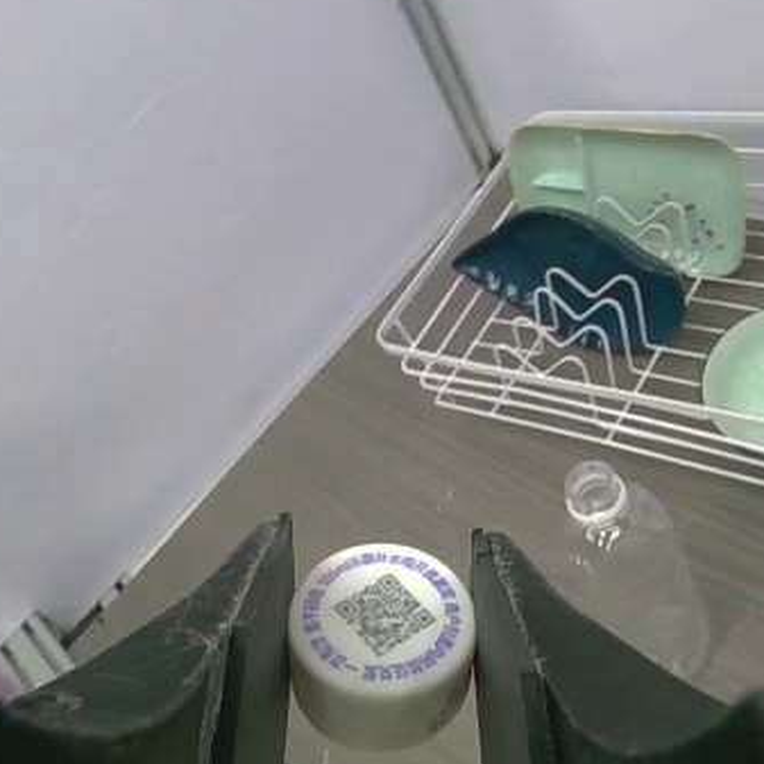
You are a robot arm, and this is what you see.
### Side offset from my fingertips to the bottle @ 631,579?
Right by 12.8 centimetres.

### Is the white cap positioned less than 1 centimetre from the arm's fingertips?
No.

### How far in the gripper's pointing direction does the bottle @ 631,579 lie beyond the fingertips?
17.4 centimetres.

